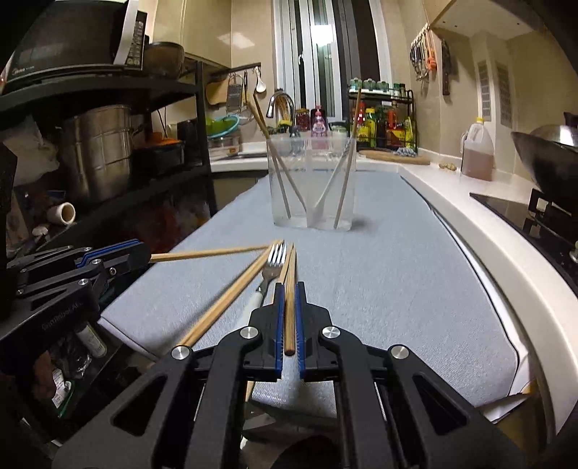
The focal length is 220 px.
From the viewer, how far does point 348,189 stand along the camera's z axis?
0.346m

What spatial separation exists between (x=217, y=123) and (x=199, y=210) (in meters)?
0.573

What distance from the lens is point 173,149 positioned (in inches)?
29.25

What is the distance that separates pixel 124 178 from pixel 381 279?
0.770 metres

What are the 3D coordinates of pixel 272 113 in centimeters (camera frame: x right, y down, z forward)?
(-8.6, -63.2, 101.8)

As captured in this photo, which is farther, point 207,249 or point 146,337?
point 207,249

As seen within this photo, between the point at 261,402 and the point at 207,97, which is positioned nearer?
the point at 261,402

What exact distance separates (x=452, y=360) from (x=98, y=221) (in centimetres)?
72.3

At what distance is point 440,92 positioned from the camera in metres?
0.638

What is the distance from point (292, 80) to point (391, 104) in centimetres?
70.5

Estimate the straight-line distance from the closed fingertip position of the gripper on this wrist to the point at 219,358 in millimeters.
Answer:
72

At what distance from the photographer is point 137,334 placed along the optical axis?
0.567 feet

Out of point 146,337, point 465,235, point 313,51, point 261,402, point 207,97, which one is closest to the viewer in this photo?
point 261,402

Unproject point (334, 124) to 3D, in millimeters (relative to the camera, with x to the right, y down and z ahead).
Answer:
(297, -726, 1285)

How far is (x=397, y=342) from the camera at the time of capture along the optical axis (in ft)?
0.547

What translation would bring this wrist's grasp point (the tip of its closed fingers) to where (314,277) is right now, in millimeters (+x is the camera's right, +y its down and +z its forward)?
(30, 13, 132)

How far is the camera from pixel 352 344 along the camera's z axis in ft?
0.220

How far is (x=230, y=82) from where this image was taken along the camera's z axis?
1.247 metres

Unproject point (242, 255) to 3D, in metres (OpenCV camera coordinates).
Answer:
(-0.066, 0.027, 0.316)

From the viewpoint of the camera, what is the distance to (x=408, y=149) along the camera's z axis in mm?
877

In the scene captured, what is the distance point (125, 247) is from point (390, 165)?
33.83 inches

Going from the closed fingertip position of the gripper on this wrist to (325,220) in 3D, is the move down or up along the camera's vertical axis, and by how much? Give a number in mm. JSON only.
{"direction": "up", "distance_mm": 63}

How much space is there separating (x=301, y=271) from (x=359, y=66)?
1.500 m

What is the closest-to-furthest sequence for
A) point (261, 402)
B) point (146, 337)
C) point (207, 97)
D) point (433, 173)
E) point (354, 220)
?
point (261, 402), point (146, 337), point (354, 220), point (433, 173), point (207, 97)

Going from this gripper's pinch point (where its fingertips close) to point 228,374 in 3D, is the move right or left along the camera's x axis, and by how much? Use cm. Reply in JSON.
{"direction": "left", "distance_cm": 1.9}

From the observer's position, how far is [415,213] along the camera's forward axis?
0.418 m

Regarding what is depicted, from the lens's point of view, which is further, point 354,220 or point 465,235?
point 354,220
